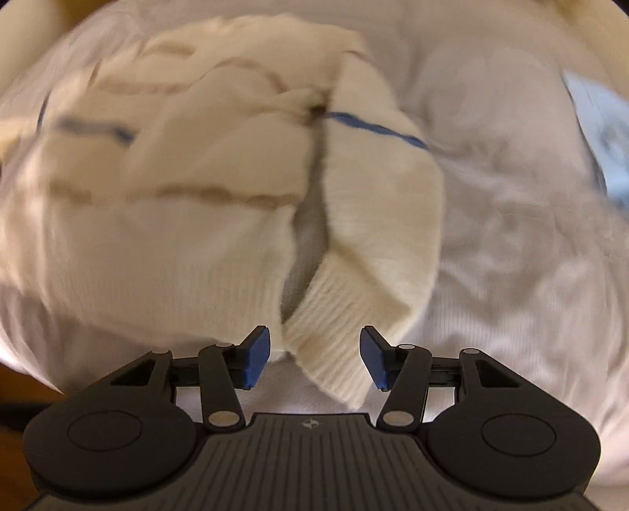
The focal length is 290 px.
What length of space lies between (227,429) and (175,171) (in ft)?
0.712

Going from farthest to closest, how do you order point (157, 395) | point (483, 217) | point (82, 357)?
point (483, 217) → point (82, 357) → point (157, 395)

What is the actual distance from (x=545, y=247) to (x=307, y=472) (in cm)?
29.1

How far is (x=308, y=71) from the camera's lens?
294mm

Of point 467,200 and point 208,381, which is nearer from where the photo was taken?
point 208,381

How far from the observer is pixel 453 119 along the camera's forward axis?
27.2 centimetres

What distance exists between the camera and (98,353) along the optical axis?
0.167 metres

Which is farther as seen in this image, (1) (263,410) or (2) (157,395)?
(1) (263,410)

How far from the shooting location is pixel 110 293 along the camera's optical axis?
6.92 inches

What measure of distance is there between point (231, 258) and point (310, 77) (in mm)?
242

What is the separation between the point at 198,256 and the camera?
18.5 centimetres

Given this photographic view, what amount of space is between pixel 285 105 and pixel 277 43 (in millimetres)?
176

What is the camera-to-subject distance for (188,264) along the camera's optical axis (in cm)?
18.3

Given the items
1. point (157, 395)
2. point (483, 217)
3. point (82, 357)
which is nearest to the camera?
point (157, 395)

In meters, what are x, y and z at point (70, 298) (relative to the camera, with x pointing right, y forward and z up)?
(-0.187, 0.170, -0.025)

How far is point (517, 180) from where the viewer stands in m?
0.247

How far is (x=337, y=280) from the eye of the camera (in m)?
0.185

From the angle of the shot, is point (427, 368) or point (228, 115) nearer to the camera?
point (427, 368)

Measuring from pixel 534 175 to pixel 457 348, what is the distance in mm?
227

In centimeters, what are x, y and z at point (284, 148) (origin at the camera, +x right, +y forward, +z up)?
(-2.3, 22.7, 9.8)

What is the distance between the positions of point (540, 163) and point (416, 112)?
167mm

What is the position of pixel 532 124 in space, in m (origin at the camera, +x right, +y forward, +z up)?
(0.279, 0.258, 0.180)

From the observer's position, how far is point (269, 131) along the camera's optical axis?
0.774ft
